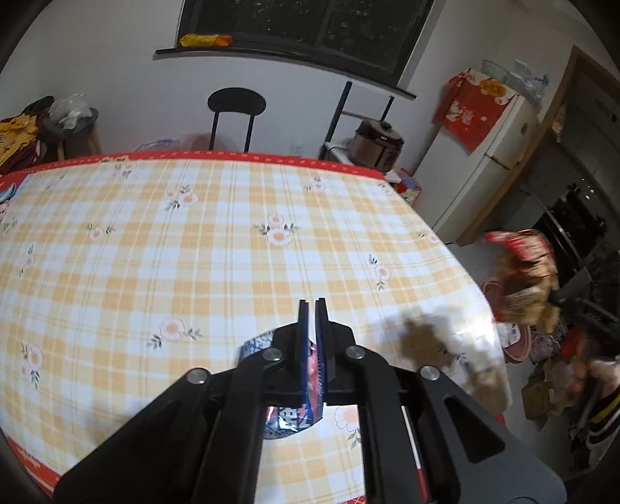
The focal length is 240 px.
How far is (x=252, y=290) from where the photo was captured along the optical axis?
0.298 m

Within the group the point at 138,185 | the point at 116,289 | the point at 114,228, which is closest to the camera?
the point at 116,289

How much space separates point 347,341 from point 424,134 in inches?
78.68

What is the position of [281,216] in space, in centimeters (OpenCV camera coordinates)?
(-4.8, -5.4, 40.1)

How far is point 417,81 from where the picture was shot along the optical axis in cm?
120.2

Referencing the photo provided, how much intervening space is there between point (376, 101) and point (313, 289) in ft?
4.711

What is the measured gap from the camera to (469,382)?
271mm

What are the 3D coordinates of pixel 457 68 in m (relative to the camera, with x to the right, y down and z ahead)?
(1.084, -1.325, 1.117)

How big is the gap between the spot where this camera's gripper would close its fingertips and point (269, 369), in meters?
0.061

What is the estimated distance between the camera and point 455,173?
1368 millimetres

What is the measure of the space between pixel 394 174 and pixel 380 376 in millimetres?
1493

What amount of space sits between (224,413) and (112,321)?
27.2 centimetres

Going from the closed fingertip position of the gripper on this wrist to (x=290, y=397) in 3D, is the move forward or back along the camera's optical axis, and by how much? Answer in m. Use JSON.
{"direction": "back", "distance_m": 0.067}

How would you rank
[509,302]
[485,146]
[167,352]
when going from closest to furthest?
1. [509,302]
2. [167,352]
3. [485,146]

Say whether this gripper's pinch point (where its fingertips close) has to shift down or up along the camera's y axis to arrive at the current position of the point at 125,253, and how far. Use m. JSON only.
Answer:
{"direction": "up", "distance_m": 0.028}

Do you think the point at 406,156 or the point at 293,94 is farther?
the point at 406,156

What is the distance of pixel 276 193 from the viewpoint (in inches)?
17.29

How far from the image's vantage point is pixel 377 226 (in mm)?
456

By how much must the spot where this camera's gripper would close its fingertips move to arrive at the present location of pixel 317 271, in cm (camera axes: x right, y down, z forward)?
(1.1, -0.2, 21.6)

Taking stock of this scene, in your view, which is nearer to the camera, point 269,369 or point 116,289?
point 269,369

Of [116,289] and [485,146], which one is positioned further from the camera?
[485,146]

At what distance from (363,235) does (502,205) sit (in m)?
2.000

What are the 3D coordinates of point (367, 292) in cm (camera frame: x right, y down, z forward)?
(8.5, 6.5, 34.5)

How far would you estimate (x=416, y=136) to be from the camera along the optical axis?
5.231 ft

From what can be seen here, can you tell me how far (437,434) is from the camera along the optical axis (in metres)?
0.040

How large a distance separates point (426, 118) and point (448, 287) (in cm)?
164.8

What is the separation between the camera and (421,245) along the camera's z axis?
0.444m
